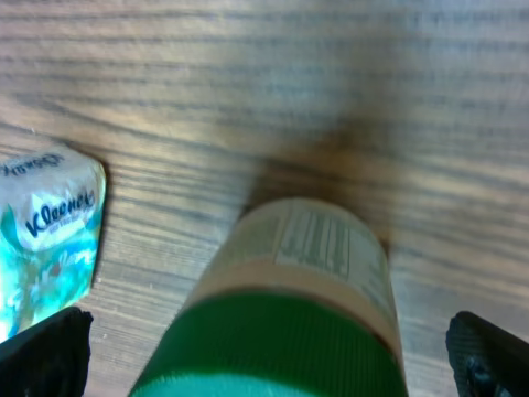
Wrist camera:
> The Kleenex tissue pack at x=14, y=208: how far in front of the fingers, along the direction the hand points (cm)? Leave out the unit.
2.7
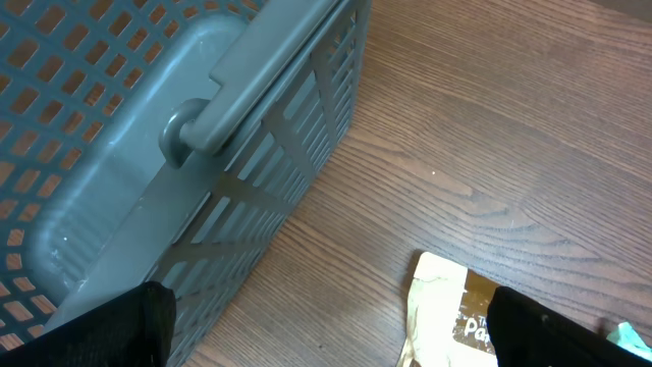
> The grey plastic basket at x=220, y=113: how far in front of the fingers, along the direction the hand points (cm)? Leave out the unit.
3.8
